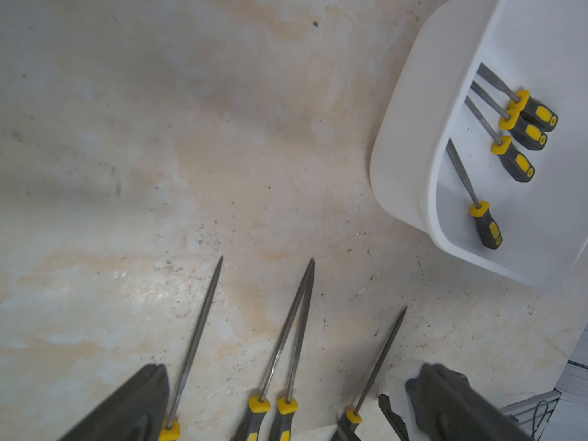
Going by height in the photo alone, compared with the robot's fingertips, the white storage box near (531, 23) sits higher.
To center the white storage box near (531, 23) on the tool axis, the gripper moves 17 cm right and 11 cm up.
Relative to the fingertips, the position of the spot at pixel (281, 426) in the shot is lower.
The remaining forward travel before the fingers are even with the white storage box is 16 cm.
